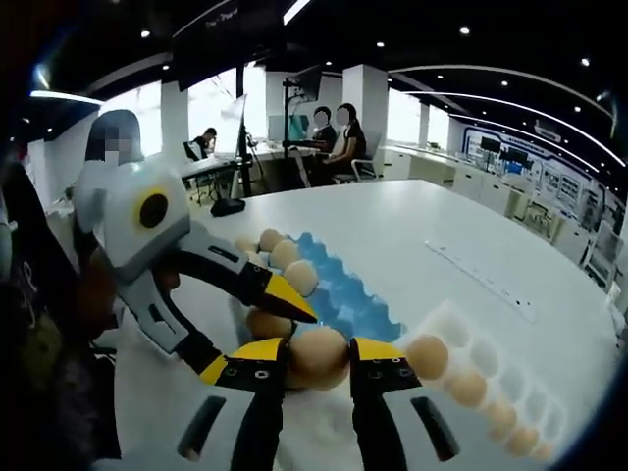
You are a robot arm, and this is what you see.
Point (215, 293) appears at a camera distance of 26.2 cm.
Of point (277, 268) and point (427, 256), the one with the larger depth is point (427, 256).
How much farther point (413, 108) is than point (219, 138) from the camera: 389.2 cm.
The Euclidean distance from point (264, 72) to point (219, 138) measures 399.8 cm.
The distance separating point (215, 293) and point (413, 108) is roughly 663.8 cm.
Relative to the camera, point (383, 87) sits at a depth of 331.1 cm.
